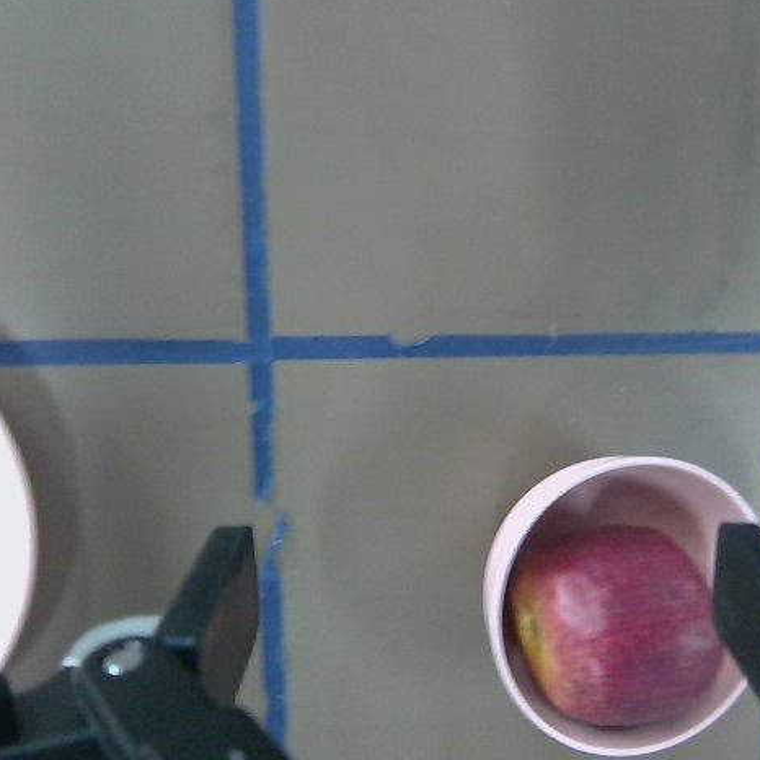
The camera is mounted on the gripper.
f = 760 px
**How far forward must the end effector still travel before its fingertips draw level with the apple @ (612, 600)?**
0.109 m

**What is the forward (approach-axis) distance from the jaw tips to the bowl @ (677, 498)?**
0.155 m

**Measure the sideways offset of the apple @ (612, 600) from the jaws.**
0.054 m to the right

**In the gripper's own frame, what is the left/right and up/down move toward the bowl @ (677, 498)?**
0.089 m to the right and 0.049 m down

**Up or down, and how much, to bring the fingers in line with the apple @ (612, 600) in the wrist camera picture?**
0.071 m down

